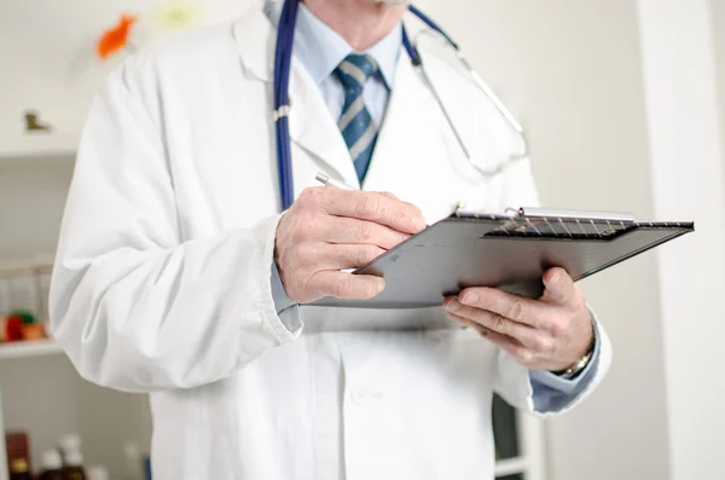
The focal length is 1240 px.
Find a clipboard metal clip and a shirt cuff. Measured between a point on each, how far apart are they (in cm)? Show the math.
Clipboard metal clip: pixel (570, 214), depth ≈ 98.0 cm
Shirt cuff: pixel (563, 387), depth ≈ 132.8 cm
Offset in the image plane ≈ 18.5 cm
Depth offset = 132.8 - 98.0 = 34.8 cm
Straight-line distance = sqrt(offset in the image plane^2 + depth offset^2) = sqrt(18.5^2 + 34.8^2) = 39.4 cm
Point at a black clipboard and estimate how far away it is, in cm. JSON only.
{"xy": [506, 252], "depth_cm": 104.3}
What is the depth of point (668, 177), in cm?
174.3
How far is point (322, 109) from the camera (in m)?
1.328
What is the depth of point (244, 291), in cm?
111.0
